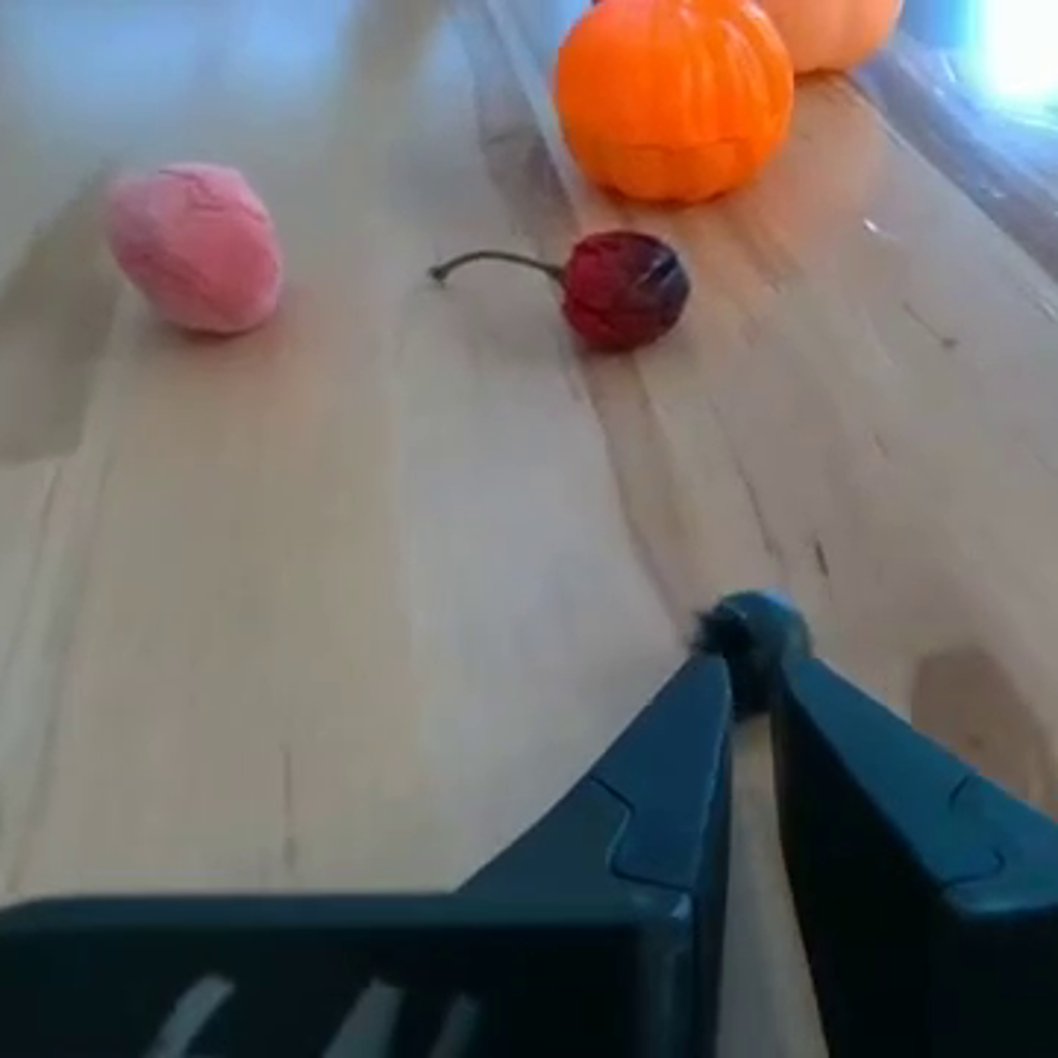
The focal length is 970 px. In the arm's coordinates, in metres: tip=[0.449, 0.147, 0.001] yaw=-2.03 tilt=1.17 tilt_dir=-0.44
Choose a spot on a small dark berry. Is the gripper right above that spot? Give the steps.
Small dark berry: pixel (747, 624)
Spot straight below the gripper: (755, 720)
Error right in the image ≈ -0.001 m
Error up in the image ≈ 0.009 m
Image right, in the arm's axes = (cos(yaw), sin(yaw)) = (cos(-2.03), sin(-2.03)) = (-0.443, -0.896)
Image up, in the arm's axes = (-sin(yaw), cos(yaw)) = (0.896, -0.443)
Move = error right × image right + error up × image up = -0.001 × (-0.443, -0.896) + 0.009 × (0.896, -0.443) = (0.009, -0.003) m
Goal = tip + move = (0.449, 0.147) + (0.009, -0.003) = (0.458, 0.144) m
Distance to move = √(0.009² + (-0.003)²) = 0.009 m
Lined up (within 0.02 m)? 0.009 < 0.02, so yes
